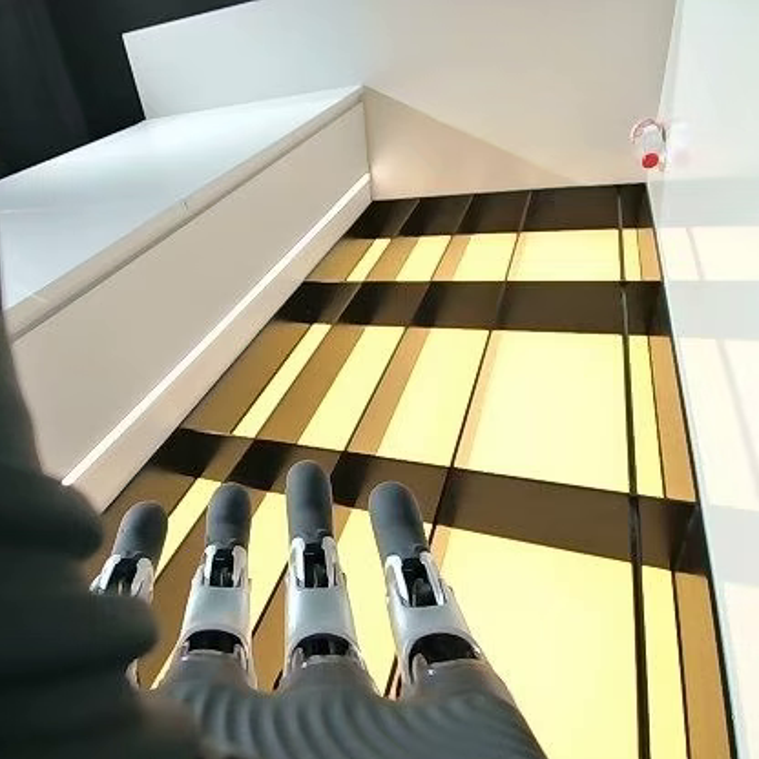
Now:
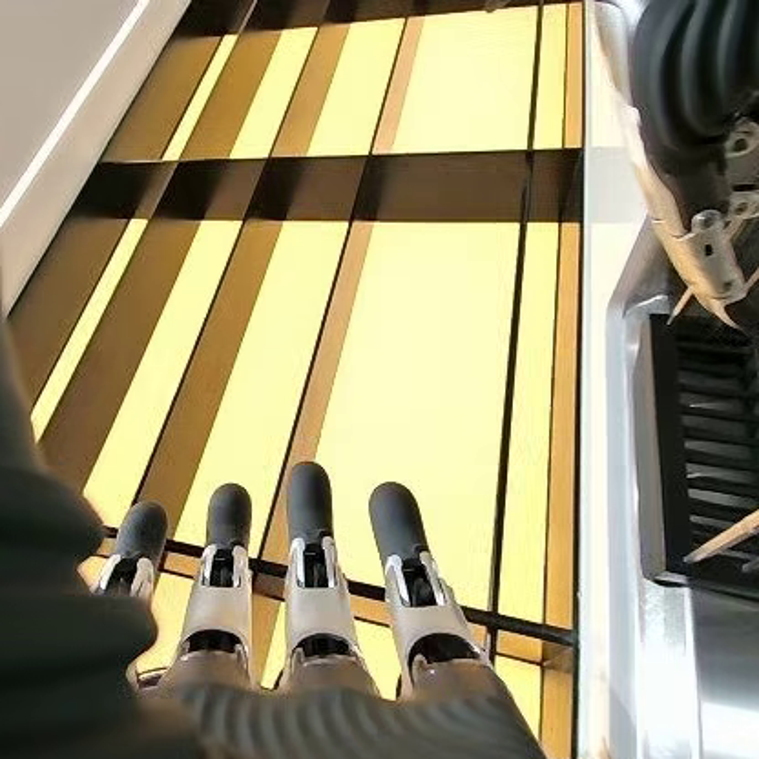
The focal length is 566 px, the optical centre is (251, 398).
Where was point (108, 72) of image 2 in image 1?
[204, 351]
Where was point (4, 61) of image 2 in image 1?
[112, 343]
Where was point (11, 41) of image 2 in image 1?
[123, 328]
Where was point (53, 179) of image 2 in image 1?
[131, 442]
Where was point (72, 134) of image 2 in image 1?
[158, 402]
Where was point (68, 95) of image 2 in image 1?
[163, 371]
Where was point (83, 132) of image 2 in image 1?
[169, 400]
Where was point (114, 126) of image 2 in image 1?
[199, 395]
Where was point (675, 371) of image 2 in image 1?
out of view
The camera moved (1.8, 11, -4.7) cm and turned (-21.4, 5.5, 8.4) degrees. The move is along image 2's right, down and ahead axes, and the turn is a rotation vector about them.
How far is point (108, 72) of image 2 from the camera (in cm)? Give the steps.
Match in image 1: (204, 351)
Lens distortion: too large to triangulate
Depth ≈ 97.6 cm
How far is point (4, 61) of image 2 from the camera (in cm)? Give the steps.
Match in image 1: (112, 343)
Lens distortion: too large to triangulate
Depth ≈ 78.0 cm
